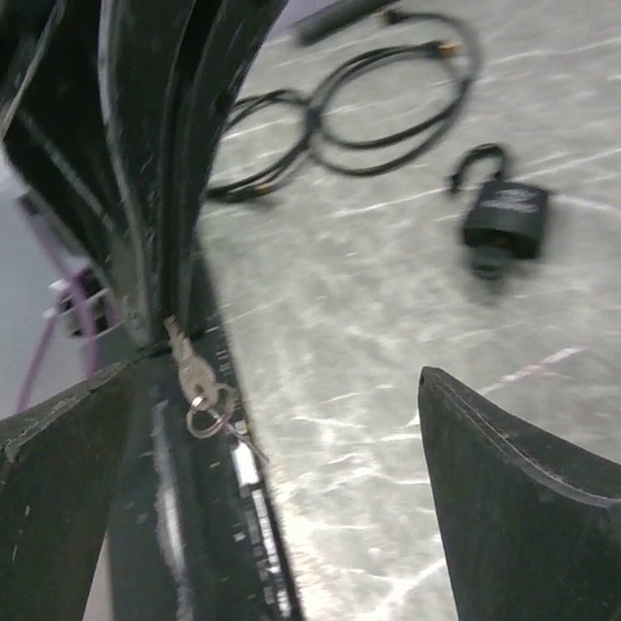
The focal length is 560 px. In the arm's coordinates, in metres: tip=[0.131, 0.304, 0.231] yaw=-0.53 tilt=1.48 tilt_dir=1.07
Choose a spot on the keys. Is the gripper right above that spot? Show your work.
Keys: pixel (194, 383)
Spot straight below the gripper: (428, 547)
Error right in the picture: about -0.035 m
Error up in the picture: about 0.013 m
Picture right, in the arm's axes = (cos(yaw), sin(yaw)) = (cos(-0.53), sin(-0.53)) = (0.863, -0.506)
Picture up, in the arm's axes = (-sin(yaw), cos(yaw)) = (0.506, 0.863)
Move = error right * picture right + error up * picture up = -0.035 * (0.863, -0.506) + 0.013 * (0.506, 0.863) = (-0.024, 0.029) m
New position = tip + move = (0.131, 0.304) + (-0.024, 0.029) = (0.107, 0.333) m
Distance to move = sqrt((-0.024)^2 + 0.029^2) = 0.038 m
Lined up (within 0.02 m)? 0.038 >= 0.02, so no
